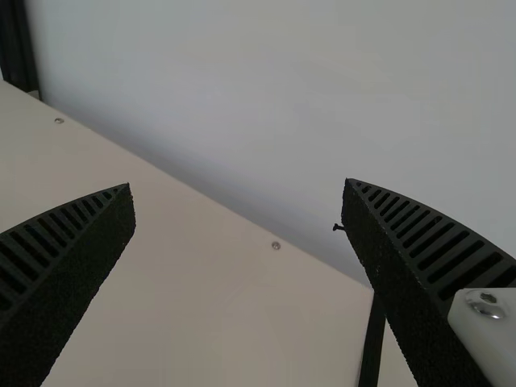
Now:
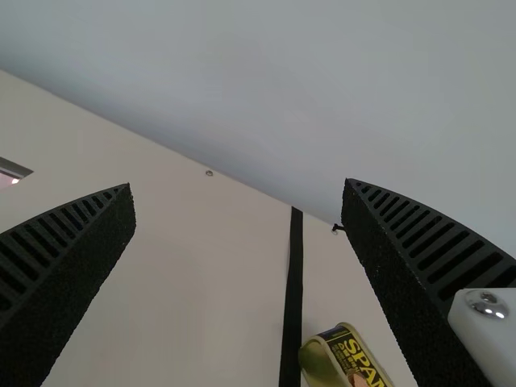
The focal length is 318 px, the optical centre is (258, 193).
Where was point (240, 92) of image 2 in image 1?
[317, 156]
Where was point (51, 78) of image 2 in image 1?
[129, 131]
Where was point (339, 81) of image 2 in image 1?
[453, 151]
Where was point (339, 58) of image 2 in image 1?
[454, 123]
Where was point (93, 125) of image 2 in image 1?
[160, 188]
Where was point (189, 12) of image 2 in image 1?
[257, 67]
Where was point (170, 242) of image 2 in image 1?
[211, 362]
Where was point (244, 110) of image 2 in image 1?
[322, 176]
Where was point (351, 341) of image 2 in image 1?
out of view
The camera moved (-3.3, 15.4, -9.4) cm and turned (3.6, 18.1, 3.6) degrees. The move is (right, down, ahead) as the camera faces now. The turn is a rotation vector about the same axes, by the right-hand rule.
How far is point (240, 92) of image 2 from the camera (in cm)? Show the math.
Same point in image 1: (317, 156)
Lens distortion: small
Corrected for the turn = (317, 156) rotated by (-3.6, -18.1, -3.6) degrees = (214, 176)
Parallax in y = 176 − 92 = 84 px
Pixels from centre = 176 − 193 = -17 px
Depth = (focal length × move down − pixels from centre × move ahead) ÷ parallax = (318 × 15.4 − (-17) × (-9.4)) ÷ 84 = (4897.2 − 159.8) ÷ 84 = 4737.4 ÷ 84 = 56.4 cm
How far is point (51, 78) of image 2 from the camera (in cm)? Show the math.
Same point in image 1: (129, 131)
Lens distortion: small
Corrected for the turn = (129, 131) rotated by (-3.6, -18.1, -3.6) degrees = (-12, 154)
Parallax in y = 154 − 78 = 76 px
Pixels from centre = 154 − 193 = -39 px
Depth = (focal length × move down − pixels from centre × move ahead) ÷ parallax = (318 × 15.4 − (-39) × (-9.4)) ÷ 76 = (4897.2 − 366.6) ÷ 76 = 4530.6 ÷ 76 = 59.6 cm
